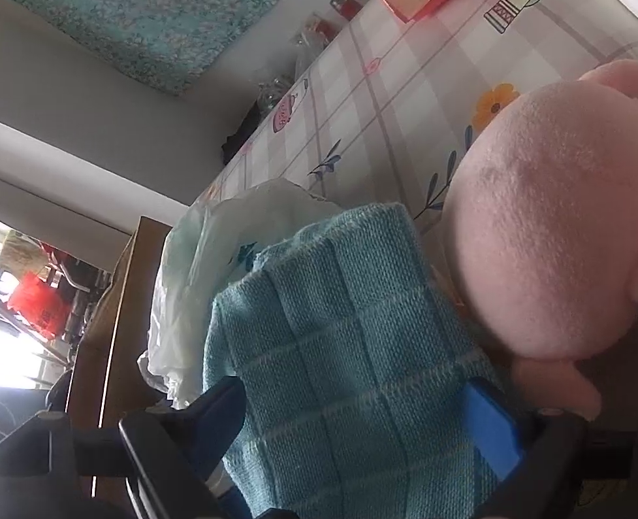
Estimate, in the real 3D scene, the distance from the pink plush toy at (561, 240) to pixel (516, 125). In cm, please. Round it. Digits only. 4
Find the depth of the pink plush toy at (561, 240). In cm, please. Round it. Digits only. 13
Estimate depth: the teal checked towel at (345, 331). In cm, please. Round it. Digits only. 15
